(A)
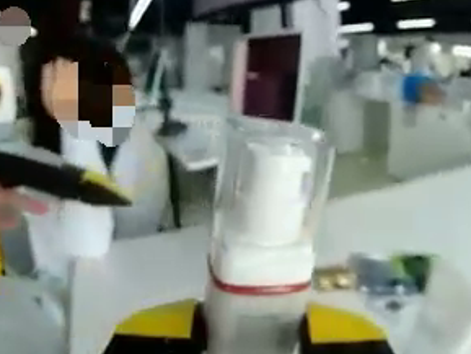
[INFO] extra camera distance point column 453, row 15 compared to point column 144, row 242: 3570mm
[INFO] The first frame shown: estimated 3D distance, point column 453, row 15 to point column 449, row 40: 418mm
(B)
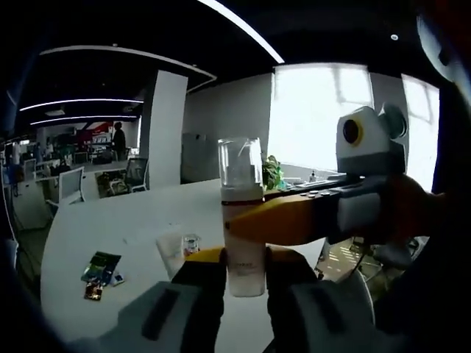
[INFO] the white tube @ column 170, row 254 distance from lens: 272mm
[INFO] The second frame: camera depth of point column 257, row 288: 97mm
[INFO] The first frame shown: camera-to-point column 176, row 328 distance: 89mm
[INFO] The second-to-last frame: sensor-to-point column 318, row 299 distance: 437mm
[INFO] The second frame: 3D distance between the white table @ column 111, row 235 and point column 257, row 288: 671mm
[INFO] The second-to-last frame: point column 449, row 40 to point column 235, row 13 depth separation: 3601mm
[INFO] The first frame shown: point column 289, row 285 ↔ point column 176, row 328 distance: 33mm
